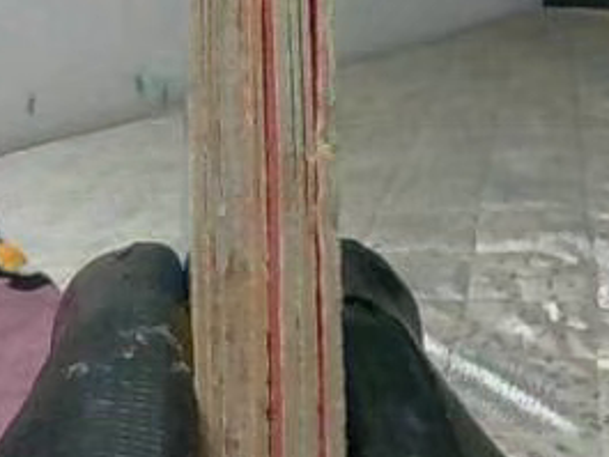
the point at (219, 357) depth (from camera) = 6.8 cm.
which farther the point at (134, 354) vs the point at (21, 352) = The point at (21, 352).
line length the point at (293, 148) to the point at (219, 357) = 1.6 cm.
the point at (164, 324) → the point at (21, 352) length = 66.2 cm.
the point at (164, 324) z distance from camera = 7.4 cm.
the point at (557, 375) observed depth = 63.9 cm.
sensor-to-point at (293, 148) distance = 6.6 cm.
